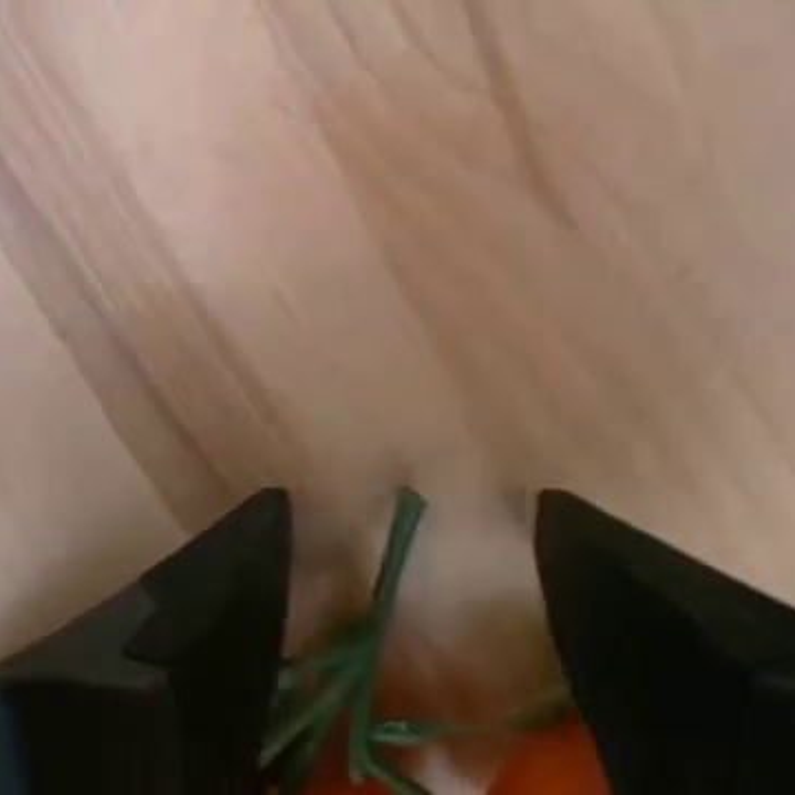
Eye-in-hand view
<question>From the camera's viewpoint, should the green stem at (380, 597) be moved left or right to close the sideways gap to the orange fruit at (524, 762)?</question>
<answer>right</answer>
<question>If fog creeps into the image from the bottom edge, which of the orange fruit at (524, 762) or the green stem at (380, 597) is swallowed first?</question>
<answer>the orange fruit</answer>
<question>Taking the top-left corner as the origin, which would have the minimum y pixel coordinate, the green stem at (380, 597) or the orange fruit at (524, 762)?</question>
<answer>the green stem</answer>
